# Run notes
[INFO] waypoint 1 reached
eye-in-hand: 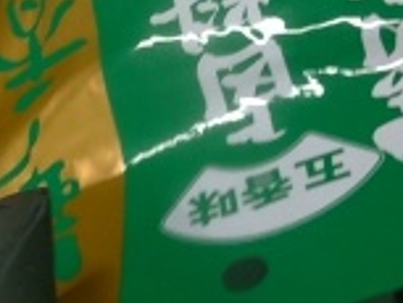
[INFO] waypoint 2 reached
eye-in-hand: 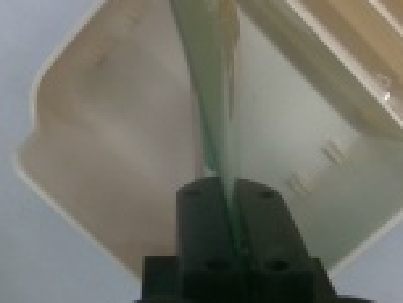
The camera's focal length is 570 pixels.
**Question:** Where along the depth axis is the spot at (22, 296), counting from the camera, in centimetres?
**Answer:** 33.3

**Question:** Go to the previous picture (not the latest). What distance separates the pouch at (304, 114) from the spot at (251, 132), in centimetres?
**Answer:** 0.9

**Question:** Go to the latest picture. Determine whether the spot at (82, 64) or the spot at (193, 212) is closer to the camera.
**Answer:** spot at (193, 212)

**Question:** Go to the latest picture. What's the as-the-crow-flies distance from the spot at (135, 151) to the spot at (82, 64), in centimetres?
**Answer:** 5.3

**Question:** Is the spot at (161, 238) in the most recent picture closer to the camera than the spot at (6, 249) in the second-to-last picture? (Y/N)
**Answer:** N

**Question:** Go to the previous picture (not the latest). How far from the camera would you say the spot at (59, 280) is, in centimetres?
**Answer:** 9.5

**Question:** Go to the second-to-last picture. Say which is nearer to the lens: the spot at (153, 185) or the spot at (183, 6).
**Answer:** spot at (153, 185)

